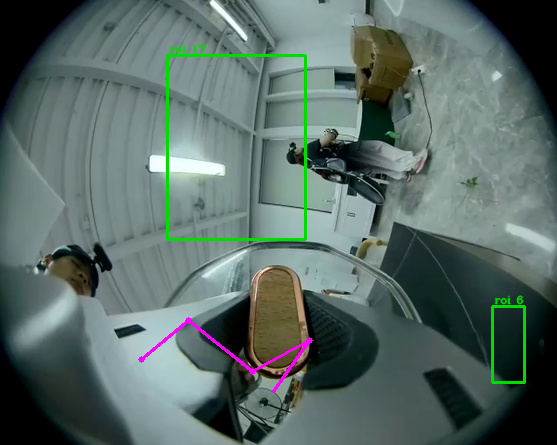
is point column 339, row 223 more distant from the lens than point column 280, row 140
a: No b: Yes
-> a
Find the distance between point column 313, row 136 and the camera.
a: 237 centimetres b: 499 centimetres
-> a
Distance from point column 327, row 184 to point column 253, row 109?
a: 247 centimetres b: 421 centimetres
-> a
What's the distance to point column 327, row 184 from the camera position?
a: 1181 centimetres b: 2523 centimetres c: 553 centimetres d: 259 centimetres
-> d
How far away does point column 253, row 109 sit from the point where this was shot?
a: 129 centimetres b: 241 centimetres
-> b
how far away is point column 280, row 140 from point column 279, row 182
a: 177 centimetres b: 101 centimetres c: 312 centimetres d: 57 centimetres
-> b
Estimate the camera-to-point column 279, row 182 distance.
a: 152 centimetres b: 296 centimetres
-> b
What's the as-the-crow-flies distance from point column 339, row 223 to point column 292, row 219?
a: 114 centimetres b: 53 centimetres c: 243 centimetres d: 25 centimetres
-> a
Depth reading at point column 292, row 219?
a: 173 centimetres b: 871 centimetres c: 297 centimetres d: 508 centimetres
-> c
